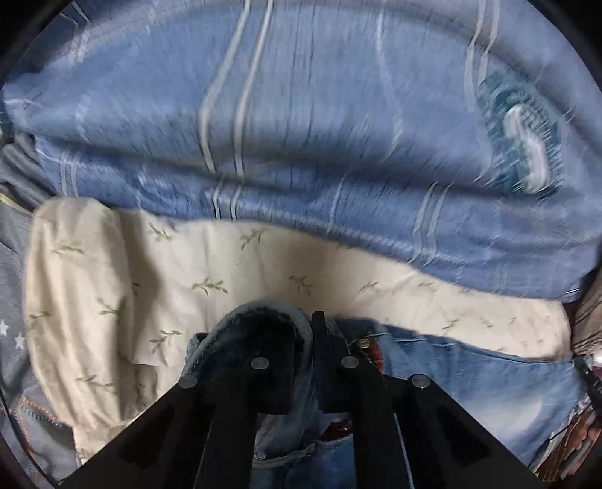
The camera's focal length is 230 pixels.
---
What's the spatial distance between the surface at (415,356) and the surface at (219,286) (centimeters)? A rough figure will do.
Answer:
About 16 centimetres, straight-line.
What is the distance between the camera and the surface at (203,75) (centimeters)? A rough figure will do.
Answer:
Approximately 8 centimetres.
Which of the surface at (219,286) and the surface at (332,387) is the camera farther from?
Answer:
The surface at (219,286), I'd say.
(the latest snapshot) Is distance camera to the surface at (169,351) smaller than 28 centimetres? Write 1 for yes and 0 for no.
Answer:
1
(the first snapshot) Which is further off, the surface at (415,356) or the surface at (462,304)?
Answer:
Looks like the surface at (462,304).
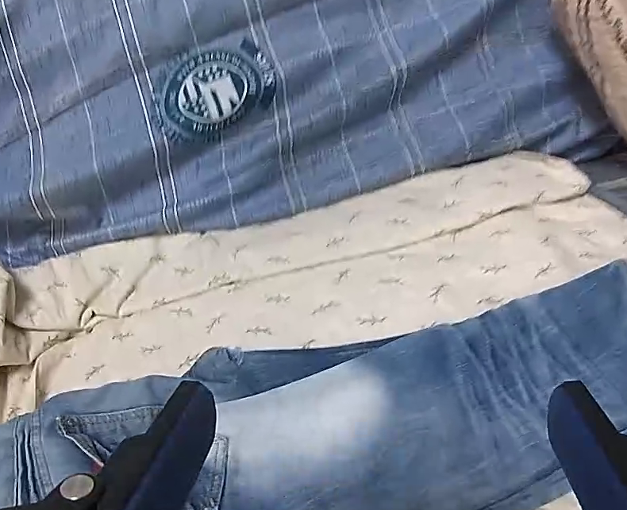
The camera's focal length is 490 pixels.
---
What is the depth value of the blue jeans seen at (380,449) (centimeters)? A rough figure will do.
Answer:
Roughly 33 centimetres from the viewpoint.
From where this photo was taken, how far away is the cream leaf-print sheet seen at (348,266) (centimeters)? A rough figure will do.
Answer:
Approximately 52 centimetres.
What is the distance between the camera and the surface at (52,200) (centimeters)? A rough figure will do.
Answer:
It's roughly 51 centimetres from the lens.
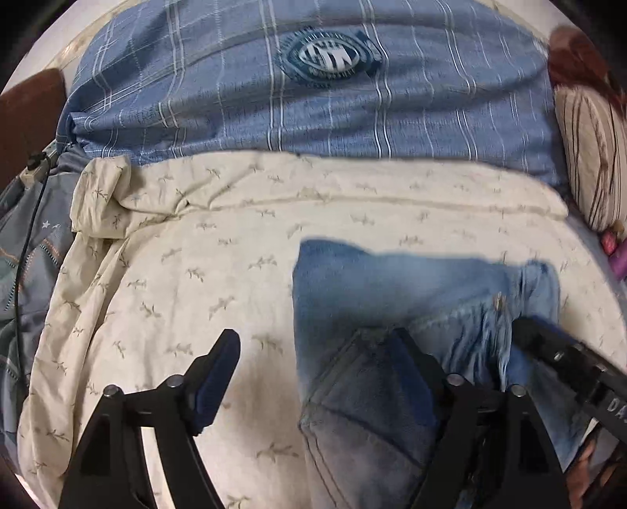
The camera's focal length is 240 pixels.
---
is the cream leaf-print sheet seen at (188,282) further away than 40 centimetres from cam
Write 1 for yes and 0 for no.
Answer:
0
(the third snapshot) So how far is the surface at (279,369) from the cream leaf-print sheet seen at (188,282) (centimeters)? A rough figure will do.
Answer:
Best guess: 12 centimetres.
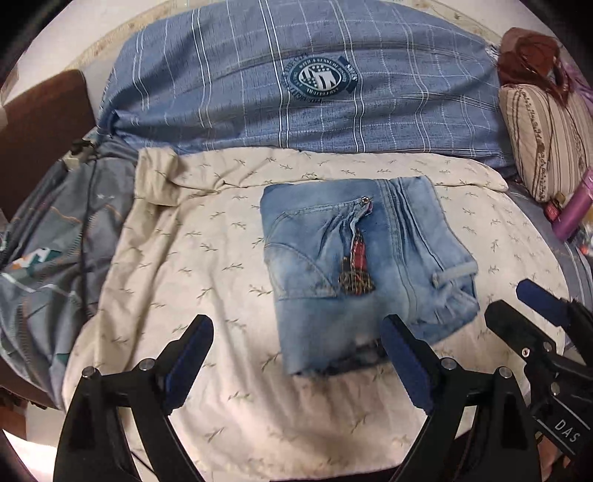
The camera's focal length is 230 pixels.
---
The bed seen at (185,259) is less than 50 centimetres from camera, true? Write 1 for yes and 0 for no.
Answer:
1
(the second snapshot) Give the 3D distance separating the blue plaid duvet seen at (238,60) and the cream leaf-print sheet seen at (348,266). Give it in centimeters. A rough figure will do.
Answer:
29 centimetres or so.
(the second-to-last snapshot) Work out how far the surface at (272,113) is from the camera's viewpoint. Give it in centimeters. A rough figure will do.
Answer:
I'd say 28 centimetres.
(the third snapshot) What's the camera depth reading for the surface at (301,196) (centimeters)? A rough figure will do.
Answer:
Roughly 27 centimetres from the viewpoint.
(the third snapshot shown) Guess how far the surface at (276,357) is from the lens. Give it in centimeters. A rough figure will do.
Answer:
It's about 15 centimetres away.
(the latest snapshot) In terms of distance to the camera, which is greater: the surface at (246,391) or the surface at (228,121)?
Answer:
The surface at (228,121) is the farther one.
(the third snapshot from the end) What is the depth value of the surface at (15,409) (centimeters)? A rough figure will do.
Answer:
I'd estimate 41 centimetres.
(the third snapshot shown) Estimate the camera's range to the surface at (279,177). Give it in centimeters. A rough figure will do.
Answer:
The depth is 29 centimetres.
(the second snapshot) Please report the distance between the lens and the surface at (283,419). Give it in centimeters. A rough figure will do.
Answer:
Close to 36 centimetres.
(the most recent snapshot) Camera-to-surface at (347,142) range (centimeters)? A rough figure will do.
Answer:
Roughly 41 centimetres from the viewpoint.
